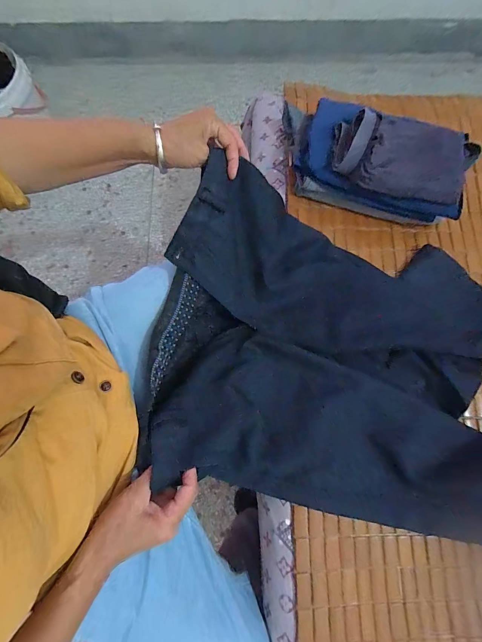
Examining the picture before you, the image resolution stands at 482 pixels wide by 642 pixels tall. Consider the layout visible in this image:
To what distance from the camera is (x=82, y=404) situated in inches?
10.53

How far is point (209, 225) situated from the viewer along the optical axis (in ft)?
1.244

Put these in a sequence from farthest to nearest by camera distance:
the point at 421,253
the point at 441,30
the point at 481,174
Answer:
1. the point at 441,30
2. the point at 481,174
3. the point at 421,253

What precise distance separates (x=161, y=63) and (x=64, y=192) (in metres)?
0.737

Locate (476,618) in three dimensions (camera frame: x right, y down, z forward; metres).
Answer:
(0.329, 0.417, 0.392)

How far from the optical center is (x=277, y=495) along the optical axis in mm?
413

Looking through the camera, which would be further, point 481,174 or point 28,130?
point 481,174

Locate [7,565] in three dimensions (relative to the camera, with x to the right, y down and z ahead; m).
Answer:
(-0.147, 0.154, 0.177)

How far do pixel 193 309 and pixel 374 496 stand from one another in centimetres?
37.4

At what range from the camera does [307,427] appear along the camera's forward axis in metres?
0.433

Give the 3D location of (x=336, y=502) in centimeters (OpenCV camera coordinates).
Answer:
(13.8, 26.3, 40.6)

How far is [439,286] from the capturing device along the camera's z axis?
47.3 centimetres

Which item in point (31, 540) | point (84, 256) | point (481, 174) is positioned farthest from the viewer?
point (84, 256)

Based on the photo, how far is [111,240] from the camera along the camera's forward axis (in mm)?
1017

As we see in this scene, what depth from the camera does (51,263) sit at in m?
0.981

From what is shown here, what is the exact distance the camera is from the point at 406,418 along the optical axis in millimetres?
422

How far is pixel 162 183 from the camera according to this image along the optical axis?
1.067 meters

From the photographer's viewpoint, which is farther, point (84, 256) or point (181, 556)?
point (84, 256)

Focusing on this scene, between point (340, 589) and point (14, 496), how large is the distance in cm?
43.4

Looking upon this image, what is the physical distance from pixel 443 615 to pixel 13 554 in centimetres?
54.3

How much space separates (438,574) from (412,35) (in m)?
1.799

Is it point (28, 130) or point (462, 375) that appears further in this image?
point (462, 375)

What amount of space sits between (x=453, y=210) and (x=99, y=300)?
1.843 ft
